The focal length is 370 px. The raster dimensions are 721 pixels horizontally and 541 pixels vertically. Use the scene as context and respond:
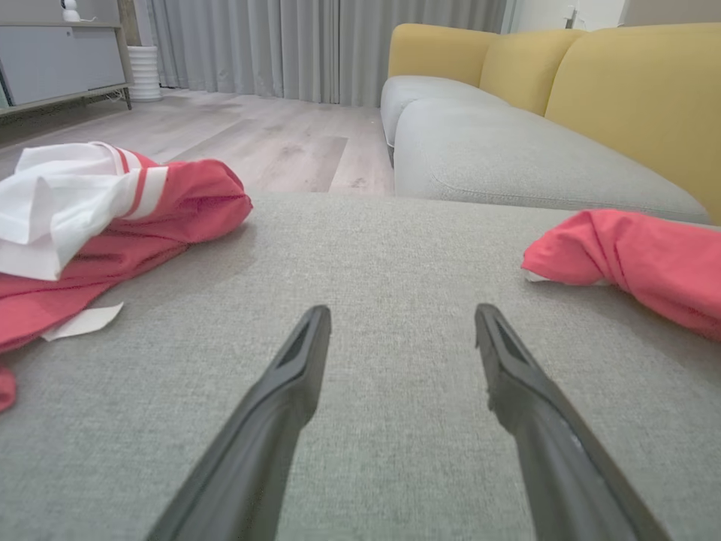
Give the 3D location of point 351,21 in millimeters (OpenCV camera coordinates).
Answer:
(-66, -2098, 3172)

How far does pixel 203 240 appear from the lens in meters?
0.284

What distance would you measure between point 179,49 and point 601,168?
12.340ft

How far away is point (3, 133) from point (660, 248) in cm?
267.8

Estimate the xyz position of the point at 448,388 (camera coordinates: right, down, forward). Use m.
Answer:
(0.045, 0.061, 0.183)

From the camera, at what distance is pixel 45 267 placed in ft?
0.743

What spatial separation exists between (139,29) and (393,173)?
247.3cm

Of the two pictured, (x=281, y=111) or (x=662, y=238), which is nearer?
(x=662, y=238)

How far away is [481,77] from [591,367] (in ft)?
9.101

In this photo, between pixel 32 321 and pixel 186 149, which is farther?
pixel 186 149

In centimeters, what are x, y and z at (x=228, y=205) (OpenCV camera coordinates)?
(-9.4, -4.7, 28.0)

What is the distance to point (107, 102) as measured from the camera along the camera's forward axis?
2.726 metres

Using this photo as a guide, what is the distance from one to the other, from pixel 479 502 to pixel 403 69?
2953 millimetres

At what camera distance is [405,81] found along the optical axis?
2138 mm

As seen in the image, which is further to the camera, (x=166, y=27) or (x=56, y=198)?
(x=166, y=27)

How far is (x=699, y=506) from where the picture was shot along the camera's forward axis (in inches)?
5.28

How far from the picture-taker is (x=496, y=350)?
8.5 centimetres

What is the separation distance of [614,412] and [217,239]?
0.976 feet

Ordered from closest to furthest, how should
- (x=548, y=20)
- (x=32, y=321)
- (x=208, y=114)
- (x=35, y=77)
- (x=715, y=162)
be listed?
(x=32, y=321)
(x=715, y=162)
(x=35, y=77)
(x=548, y=20)
(x=208, y=114)

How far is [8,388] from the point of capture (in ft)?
0.574

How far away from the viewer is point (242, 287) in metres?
0.252

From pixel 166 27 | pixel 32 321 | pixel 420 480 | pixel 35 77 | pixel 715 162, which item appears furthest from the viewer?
pixel 166 27

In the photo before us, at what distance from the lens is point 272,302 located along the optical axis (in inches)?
9.38
